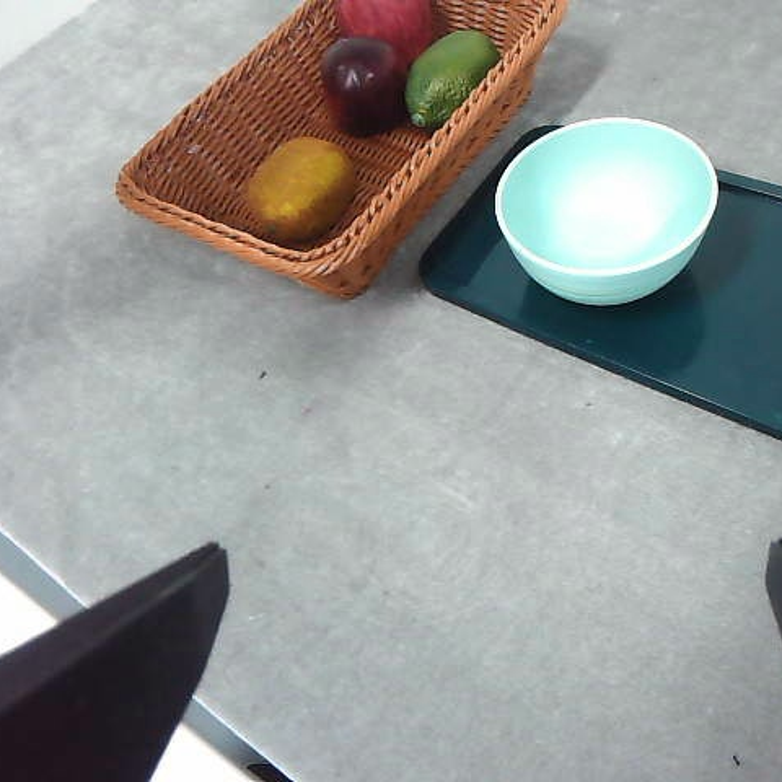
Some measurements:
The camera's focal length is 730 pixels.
Based on the image, should the gripper go left or right to approach the teal bowl seen at (606, 207)?
Answer:
Right
The yellow-brown fruit stays put; if you carried the teal bowl seen at (606, 207) there, would you move it right or left across the image?
Answer:
Left
Approaching the teal bowl seen at (606, 207): gripper up or down in frame?
Answer:
Up
Would the fingertips move past the yellow-brown fruit with the gripper advancing 0.6 m?
Answer:
Yes
